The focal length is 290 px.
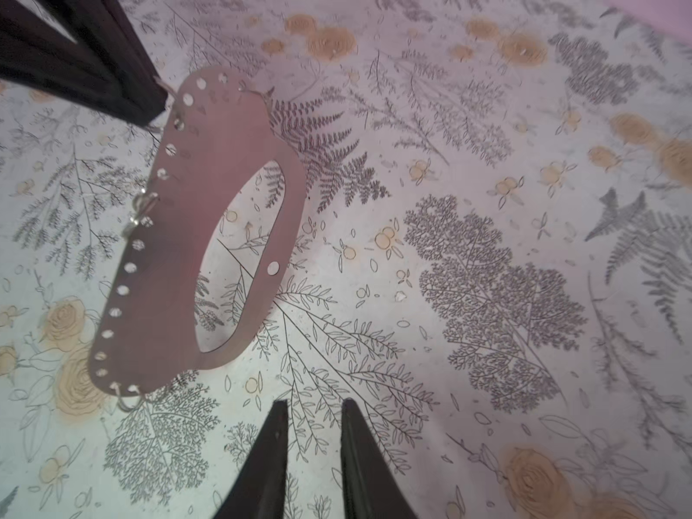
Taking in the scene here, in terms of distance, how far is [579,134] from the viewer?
0.24 meters

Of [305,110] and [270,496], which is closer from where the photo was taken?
[270,496]

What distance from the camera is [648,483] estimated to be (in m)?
0.16

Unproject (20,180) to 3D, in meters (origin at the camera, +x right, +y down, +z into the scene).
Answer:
(-0.260, -0.059, 0.202)

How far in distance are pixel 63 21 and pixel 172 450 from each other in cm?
17.9

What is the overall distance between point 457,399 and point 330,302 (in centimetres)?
8.7

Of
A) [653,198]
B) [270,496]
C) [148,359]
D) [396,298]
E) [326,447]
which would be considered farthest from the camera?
[653,198]

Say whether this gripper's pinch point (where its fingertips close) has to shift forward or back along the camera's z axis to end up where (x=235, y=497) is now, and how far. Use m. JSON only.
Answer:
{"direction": "back", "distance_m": 0.036}

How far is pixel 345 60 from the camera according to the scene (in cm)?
26.3

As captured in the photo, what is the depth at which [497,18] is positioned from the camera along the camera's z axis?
0.29 m

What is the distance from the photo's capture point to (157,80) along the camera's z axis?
0.10 metres

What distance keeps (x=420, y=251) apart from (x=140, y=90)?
16.9cm

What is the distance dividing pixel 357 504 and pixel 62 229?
25.4 cm

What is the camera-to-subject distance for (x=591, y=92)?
260mm

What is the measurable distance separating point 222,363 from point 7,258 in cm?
17.7

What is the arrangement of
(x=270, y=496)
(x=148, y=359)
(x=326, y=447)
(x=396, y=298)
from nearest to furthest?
(x=270, y=496)
(x=148, y=359)
(x=326, y=447)
(x=396, y=298)

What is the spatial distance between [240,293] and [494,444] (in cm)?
16.3

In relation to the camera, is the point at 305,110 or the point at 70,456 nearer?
the point at 70,456

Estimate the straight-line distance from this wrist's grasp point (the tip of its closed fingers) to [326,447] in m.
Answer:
0.08

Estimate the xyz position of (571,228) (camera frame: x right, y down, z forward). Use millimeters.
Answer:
(150, -20, 213)

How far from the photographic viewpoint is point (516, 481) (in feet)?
0.52

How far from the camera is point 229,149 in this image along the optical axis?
127mm

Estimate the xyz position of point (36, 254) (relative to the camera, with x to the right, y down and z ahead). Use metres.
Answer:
(-0.221, -0.003, 0.182)

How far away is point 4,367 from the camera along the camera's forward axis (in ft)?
0.51

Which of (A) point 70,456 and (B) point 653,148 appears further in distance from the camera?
(B) point 653,148

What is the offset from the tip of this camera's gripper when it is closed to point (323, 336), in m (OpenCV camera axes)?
(-0.003, -0.005, 0.082)

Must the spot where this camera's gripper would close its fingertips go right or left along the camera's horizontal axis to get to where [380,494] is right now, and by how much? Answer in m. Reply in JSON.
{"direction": "right", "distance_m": 0.019}
